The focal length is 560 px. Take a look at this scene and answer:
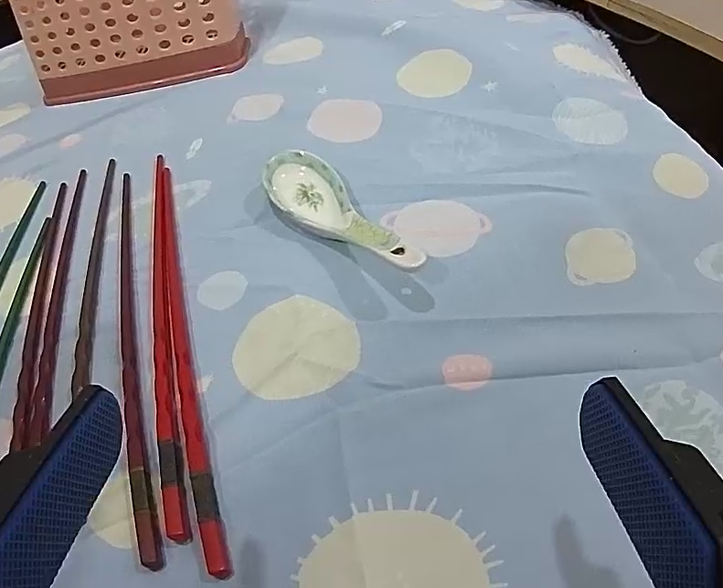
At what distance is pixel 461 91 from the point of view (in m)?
0.36

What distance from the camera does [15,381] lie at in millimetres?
235

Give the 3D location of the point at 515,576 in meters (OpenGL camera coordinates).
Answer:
(0.051, -0.096, -0.168)

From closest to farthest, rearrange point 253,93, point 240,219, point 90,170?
1. point 240,219
2. point 90,170
3. point 253,93

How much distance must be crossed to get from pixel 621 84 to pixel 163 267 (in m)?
0.33

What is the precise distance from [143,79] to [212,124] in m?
0.11

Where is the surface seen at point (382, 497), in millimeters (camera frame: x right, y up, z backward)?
(7, -72, -192)

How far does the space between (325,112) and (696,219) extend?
0.775ft

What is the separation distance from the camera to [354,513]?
7.43 inches

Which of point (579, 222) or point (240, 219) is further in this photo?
point (240, 219)

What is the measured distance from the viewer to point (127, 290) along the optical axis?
0.864 feet

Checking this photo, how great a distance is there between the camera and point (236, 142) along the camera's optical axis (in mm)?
342

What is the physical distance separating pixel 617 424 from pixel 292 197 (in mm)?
222

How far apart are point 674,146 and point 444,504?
0.26m

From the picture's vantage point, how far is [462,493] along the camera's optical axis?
0.624 feet

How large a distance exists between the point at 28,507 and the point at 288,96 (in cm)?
34.3

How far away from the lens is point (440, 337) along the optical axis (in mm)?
234

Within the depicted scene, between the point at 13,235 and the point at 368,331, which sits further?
the point at 13,235

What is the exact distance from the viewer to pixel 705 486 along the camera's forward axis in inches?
2.92

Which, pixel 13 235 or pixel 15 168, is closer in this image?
pixel 13 235

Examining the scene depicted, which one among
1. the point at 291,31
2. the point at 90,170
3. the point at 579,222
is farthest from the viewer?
the point at 291,31

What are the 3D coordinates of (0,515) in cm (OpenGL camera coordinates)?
(-5.4, -3.5, -6.9)

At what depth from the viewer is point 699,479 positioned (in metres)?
0.08
